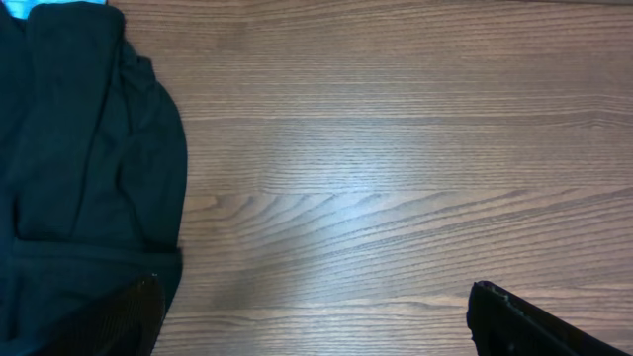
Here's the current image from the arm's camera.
The side of the gripper that the black garment at (93,147) is on is the left.
The forward distance from the fingertips along the tool axis to the black garment at (93,147) is 0.227 meters.
